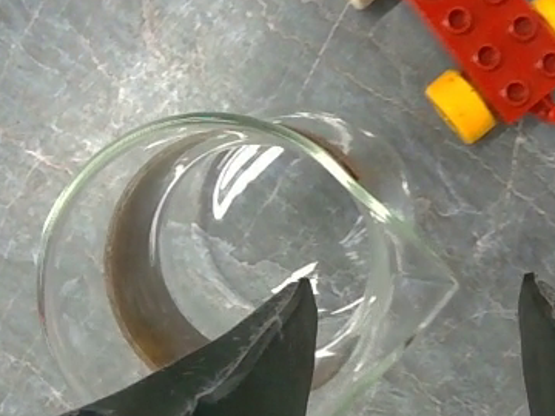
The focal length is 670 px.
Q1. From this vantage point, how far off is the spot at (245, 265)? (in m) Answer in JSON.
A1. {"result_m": 0.275}

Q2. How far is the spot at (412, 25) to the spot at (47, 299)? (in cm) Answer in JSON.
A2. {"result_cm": 18.0}

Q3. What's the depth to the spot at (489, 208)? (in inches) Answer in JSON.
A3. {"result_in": 10.1}

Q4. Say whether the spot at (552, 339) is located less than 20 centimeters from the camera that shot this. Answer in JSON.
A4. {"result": true}

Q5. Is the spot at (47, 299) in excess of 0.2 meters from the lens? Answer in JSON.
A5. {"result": true}

